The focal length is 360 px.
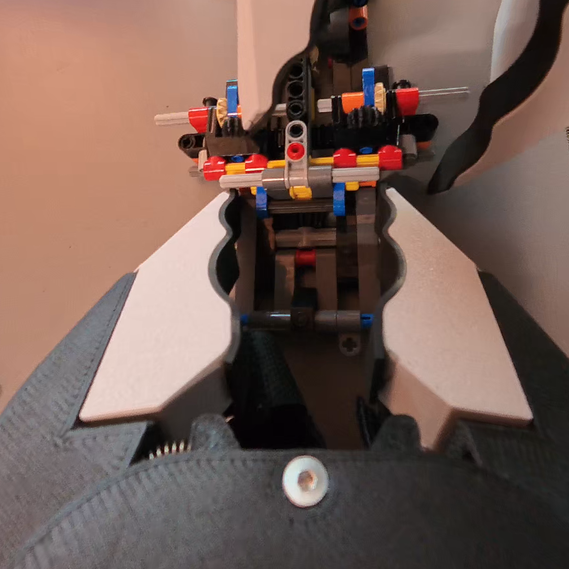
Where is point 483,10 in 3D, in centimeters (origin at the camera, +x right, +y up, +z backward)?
(9.3, 12.8, -14.4)

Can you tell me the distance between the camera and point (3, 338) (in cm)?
16.8

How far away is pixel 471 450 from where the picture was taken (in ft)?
0.19

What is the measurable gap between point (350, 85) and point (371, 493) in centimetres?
14.9

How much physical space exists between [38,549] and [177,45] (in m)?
0.19

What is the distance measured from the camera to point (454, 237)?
14.0 cm

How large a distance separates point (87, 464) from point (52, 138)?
172 mm

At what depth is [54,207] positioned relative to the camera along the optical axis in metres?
0.17

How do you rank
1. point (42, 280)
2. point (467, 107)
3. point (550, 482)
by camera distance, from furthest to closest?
1. point (42, 280)
2. point (467, 107)
3. point (550, 482)

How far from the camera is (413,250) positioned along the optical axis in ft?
0.32

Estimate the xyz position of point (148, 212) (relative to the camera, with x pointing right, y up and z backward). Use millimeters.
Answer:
(-60, 35, -163)

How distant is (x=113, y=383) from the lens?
0.07m

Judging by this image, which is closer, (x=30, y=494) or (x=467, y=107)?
(x=30, y=494)

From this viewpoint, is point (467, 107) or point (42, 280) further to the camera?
point (42, 280)

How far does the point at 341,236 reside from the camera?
5.35 inches

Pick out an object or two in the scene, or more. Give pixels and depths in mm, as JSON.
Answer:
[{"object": "grey table", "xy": [41, 79], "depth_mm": 179}]

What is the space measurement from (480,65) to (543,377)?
0.14 meters

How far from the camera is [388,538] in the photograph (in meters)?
0.05
